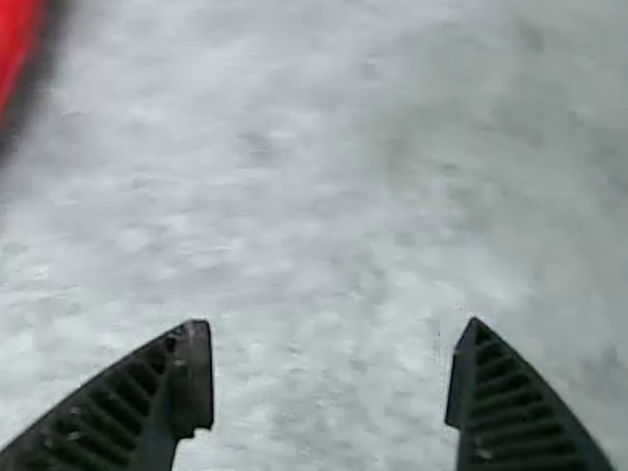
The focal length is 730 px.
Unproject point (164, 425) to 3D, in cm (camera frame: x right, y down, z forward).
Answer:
(-2.3, 2.9, 11.1)

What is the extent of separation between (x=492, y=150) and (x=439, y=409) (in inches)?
2.95

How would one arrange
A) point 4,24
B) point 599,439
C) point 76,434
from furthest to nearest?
point 599,439
point 4,24
point 76,434

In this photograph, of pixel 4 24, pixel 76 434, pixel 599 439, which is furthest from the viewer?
pixel 599 439

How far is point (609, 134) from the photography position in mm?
201

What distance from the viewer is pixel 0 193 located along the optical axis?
19.0 cm

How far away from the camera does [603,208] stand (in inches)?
8.07

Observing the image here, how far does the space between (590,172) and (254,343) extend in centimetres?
10.1

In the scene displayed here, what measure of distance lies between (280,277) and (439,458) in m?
0.07

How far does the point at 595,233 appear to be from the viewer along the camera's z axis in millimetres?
207

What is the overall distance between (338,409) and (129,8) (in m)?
0.12

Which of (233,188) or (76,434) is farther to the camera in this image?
(233,188)

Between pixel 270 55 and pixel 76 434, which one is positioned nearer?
pixel 76 434

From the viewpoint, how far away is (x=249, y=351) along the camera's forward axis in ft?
0.68

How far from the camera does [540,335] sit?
21.2cm

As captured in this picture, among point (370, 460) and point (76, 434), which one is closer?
point (76, 434)

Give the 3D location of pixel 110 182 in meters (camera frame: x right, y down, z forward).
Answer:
(-0.055, -0.014, 0.192)

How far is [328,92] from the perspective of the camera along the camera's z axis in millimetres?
192

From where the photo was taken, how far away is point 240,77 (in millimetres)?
189

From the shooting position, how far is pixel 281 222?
7.83 inches

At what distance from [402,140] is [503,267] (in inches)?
1.78

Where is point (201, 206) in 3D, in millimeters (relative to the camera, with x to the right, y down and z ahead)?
(-30, -8, 196)

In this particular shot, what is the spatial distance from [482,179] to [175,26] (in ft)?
0.30
